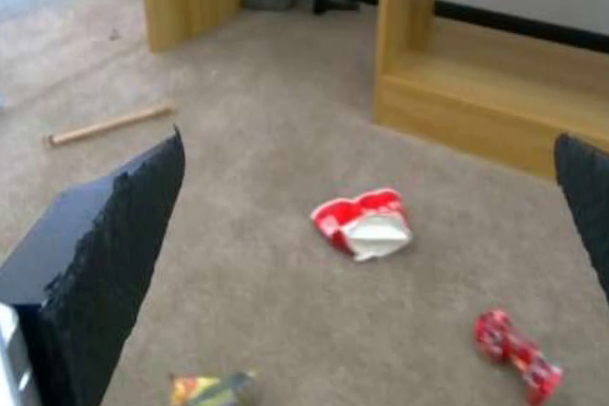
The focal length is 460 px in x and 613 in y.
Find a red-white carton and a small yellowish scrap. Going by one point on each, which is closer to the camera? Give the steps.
Red-white carton: pixel (361, 225), depth: about 70.4 cm
Small yellowish scrap: pixel (207, 394), depth: about 50.1 cm
Compare the depths: 50.1 < 70.4
Closer to the camera: small yellowish scrap
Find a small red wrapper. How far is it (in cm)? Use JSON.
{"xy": [518, 356], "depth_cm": 55.1}
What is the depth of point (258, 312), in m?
0.638
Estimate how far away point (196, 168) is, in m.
0.891
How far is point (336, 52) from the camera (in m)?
1.318
